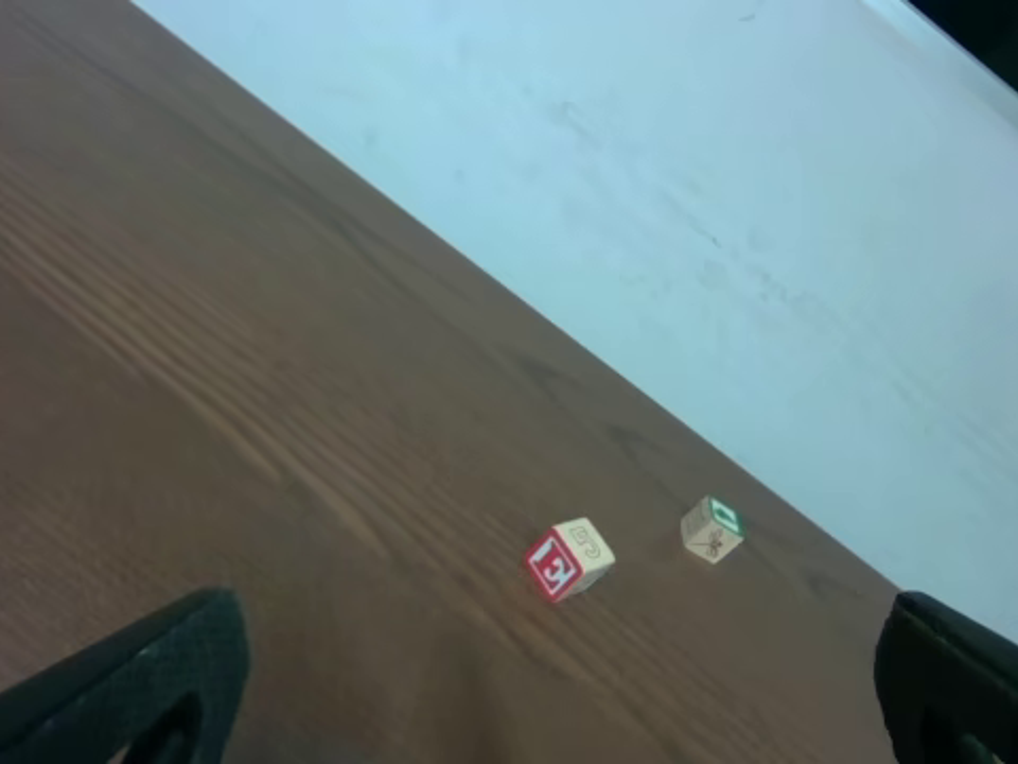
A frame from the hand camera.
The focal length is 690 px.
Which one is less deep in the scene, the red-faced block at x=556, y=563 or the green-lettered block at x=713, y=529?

the red-faced block

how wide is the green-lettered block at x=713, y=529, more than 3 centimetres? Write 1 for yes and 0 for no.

1

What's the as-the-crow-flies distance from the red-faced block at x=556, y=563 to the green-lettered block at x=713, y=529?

16 centimetres

